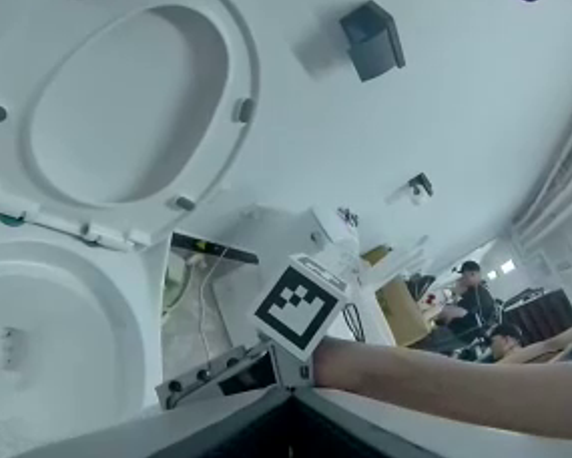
i need the depth for the point at column 283, row 89
(in cm)
=> 83.5
Do you think the point at column 440, row 99 or the point at column 75, row 424 is closer to the camera?
=> point at column 75, row 424
From this vantage point, how far off is the point at column 269, row 370, in cm?
=> 23.9
What's the distance from my viewpoint to the point at column 320, row 236, in cm?
=> 113.2
How far off is the point at column 320, row 193 from the point at column 75, row 424, in cm?
=> 125.9
